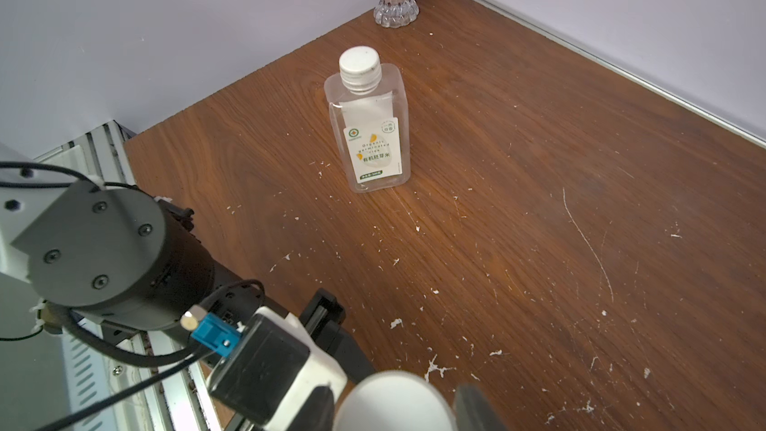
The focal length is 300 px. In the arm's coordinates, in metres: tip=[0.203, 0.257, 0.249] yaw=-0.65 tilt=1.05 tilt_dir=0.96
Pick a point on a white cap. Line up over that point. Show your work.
White cap: pixel (359, 61)
Where the gripper would land: (383, 402)
Gap right in the picture ~ -0.028 m
Gap up in the picture ~ 0.278 m
Picture right, in the arm's axes = (cos(yaw), sin(yaw)) = (cos(-0.65), sin(-0.65)) = (0.796, -0.605)
Picture up, in the arm's axes = (-sin(yaw), cos(yaw)) = (0.605, 0.796)
Move = gap right * picture right + gap up * picture up = -0.028 * (0.796, -0.605) + 0.278 * (0.605, 0.796) = (0.146, 0.238) m
Goal = tip + move = (0.203, 0.257) + (0.146, 0.238) = (0.349, 0.495) m
Distance to move = sqrt(0.146**2 + 0.238**2) = 0.279 m
Lined up before the move (within 0.02 m)? 0.279 >= 0.02, so no
